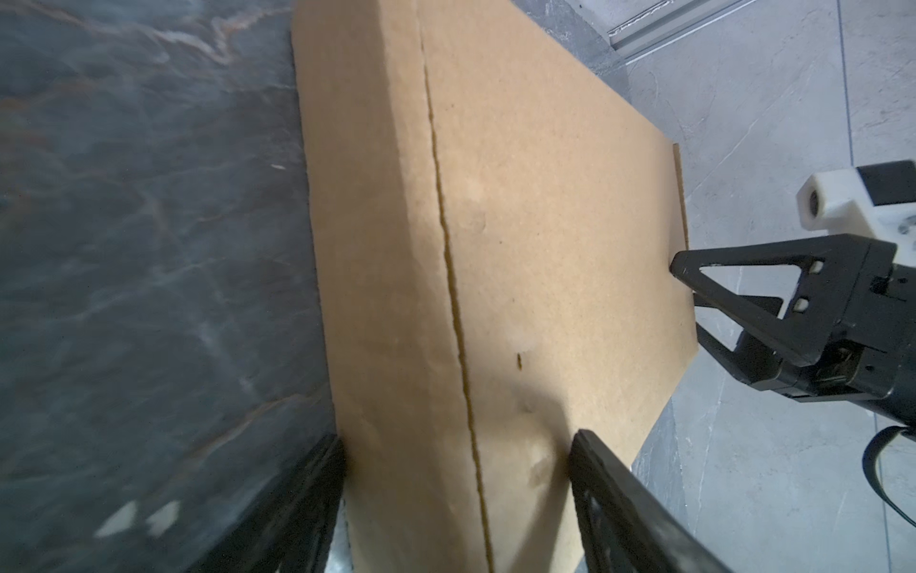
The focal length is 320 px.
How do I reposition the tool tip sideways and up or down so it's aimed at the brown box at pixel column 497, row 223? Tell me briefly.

1.2 cm right and 6.0 cm up, then it's aligned.

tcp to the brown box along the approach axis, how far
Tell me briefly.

2.0 cm from the fingertips.

